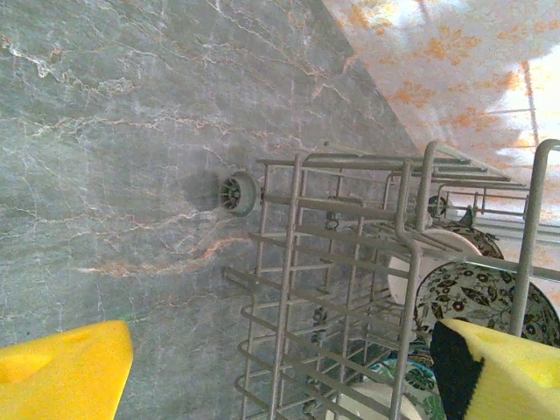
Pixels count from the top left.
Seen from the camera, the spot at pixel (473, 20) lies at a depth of 327 mm.
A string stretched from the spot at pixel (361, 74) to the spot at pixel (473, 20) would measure 129 mm.
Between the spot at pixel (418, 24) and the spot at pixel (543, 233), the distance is 601 mm.
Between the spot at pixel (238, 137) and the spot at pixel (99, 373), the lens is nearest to the spot at pixel (99, 373).
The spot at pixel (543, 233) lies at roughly 714 mm from the camera.
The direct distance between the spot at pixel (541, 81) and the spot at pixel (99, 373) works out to 476 mm.
